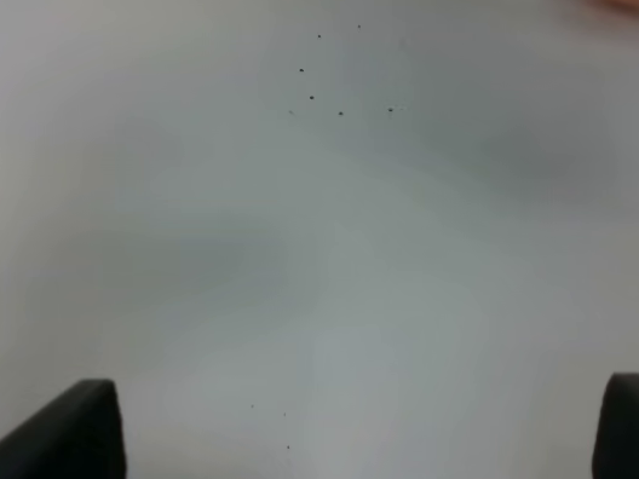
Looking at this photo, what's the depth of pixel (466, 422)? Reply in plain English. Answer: Pixel (466, 422) appears at a camera distance of 375 millimetres.
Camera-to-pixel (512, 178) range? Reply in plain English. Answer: Pixel (512, 178) has a depth from the camera of 471 millimetres.
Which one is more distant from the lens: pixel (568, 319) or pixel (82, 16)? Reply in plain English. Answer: Of pixel (568, 319) and pixel (82, 16), the camera is farther from pixel (82, 16).
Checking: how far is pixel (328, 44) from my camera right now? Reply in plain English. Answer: In this image, the depth of pixel (328, 44) is roughly 542 millimetres.
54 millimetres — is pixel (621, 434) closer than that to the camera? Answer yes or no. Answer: No.
